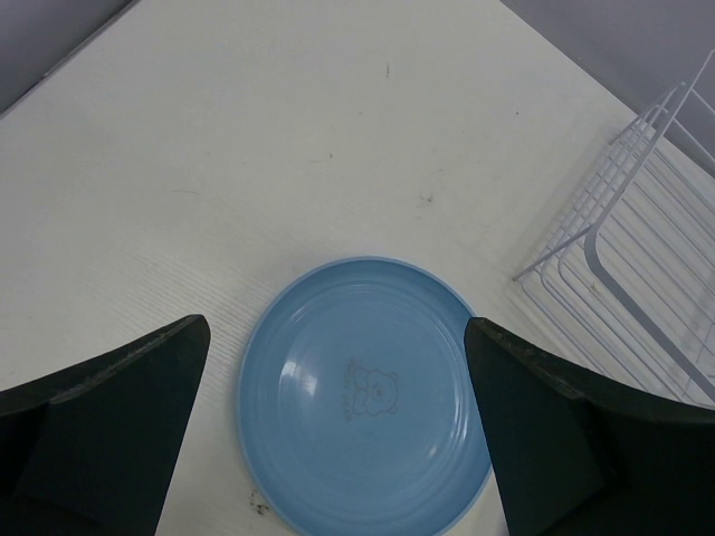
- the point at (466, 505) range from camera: 11.9 inches
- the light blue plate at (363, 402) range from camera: 12.4 inches
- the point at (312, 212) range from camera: 13.6 inches
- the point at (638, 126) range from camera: 19.0 inches
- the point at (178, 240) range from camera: 12.0 inches
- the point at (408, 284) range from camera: 13.4 inches
